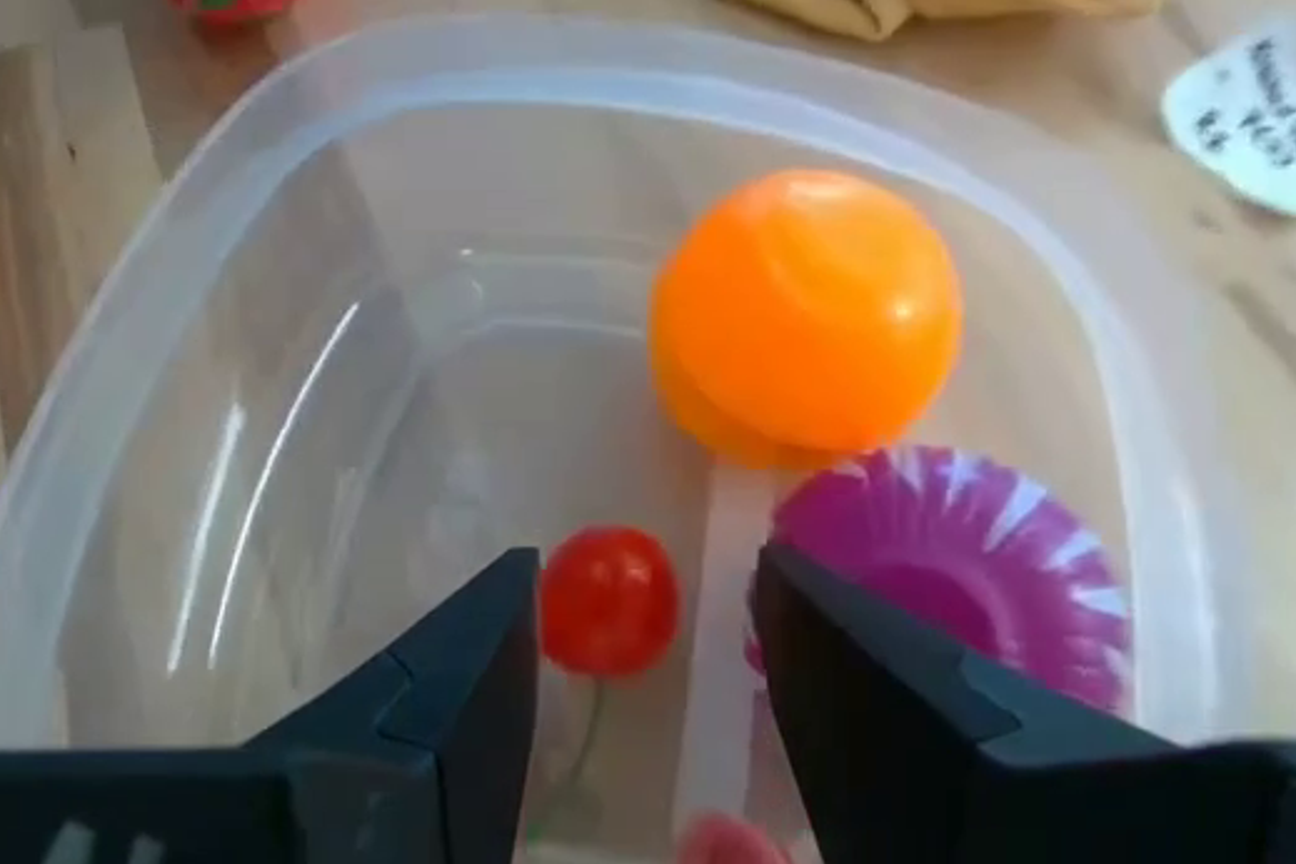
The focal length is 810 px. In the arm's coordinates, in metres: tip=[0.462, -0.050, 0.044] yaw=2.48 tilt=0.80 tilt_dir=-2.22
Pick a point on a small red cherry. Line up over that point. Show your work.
Small red cherry: pixel (608, 603)
Spot straight below the gripper: (648, 625)
Offset right in the image ≈ -0.007 m
Offset up in the image ≈ 0.002 m
Image right, in the arm's axes = (cos(yaw), sin(yaw)) = (cos(2.48), sin(2.48)) = (-0.789, 0.614)
Image up, in the arm's axes = (-sin(yaw), cos(yaw)) = (-0.614, -0.789)
Move = offset right · image right + offset up · image up = -0.007 · (-0.789, 0.614) + 0.002 · (-0.614, -0.789) = (0.004, -0.006) m
Goal = tip + move = (0.462, -0.050) + (0.004, -0.006) = (0.466, -0.056) m
Distance to move = √(0.004² + (-0.006)²) = 0.007 m
Lined up before the move (within 0.02 m)? 0.007 < 0.02, so yes
